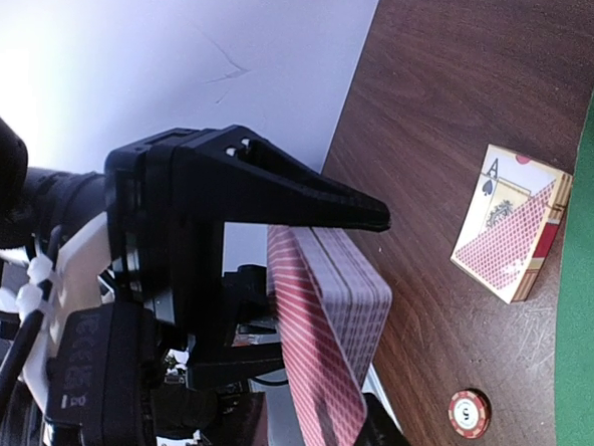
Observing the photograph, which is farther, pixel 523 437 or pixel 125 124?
pixel 125 124

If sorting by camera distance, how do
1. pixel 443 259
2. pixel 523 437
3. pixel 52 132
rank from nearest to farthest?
pixel 523 437 → pixel 443 259 → pixel 52 132

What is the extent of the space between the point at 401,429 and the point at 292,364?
0.841ft

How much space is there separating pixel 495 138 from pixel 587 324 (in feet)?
0.496

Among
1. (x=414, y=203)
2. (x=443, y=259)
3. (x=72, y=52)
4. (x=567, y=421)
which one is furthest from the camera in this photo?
(x=72, y=52)

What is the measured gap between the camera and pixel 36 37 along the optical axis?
0.347 metres

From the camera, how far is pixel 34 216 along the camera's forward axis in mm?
121

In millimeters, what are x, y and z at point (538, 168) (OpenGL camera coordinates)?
(148, 34, -171)

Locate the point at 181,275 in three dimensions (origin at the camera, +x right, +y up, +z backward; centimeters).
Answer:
(-4.3, -1.9, -12.0)

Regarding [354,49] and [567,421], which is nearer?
[567,421]

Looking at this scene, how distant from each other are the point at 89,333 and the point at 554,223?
0.767 feet

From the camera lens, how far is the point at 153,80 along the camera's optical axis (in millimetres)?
443

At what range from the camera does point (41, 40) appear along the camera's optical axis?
1.157ft

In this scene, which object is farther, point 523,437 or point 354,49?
point 354,49

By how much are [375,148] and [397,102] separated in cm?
6.2

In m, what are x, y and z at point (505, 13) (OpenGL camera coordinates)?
(0.167, 0.170, -0.203)

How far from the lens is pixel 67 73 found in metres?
0.398

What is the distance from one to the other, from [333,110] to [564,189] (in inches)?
15.94

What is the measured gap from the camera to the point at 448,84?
0.274 m

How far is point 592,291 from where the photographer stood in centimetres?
14.3

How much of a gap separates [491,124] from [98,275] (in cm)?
27.1

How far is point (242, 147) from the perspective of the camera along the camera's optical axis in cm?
12.7

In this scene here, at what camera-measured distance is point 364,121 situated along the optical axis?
0.415 meters
